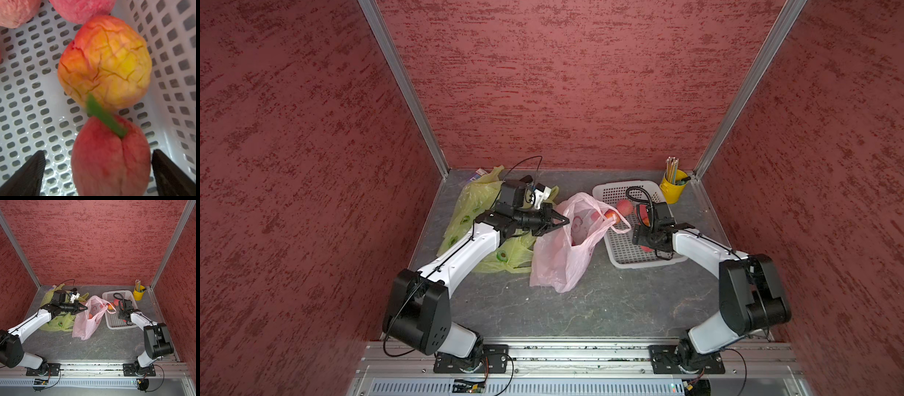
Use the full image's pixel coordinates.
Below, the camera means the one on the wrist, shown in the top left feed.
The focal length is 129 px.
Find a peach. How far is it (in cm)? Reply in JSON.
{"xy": [111, 159], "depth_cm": 7.7}
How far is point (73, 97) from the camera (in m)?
0.090
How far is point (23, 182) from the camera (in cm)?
6.7
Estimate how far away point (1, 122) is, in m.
0.145
